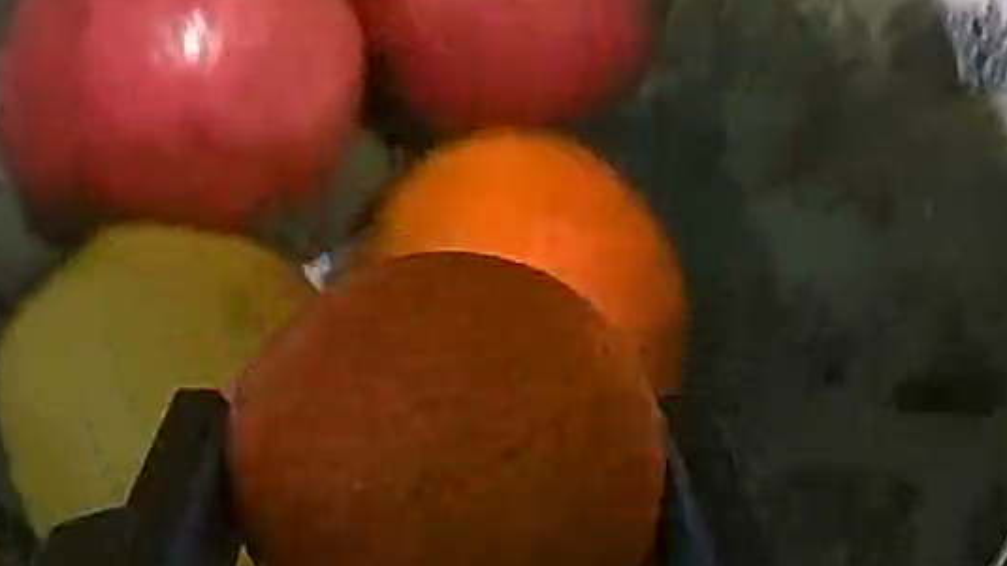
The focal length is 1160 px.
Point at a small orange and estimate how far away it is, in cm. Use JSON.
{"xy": [529, 198], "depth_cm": 20.5}
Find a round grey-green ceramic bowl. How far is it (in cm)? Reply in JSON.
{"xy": [842, 198], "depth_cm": 26.3}
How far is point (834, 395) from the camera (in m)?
0.248
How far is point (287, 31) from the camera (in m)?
0.207
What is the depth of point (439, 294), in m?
0.104
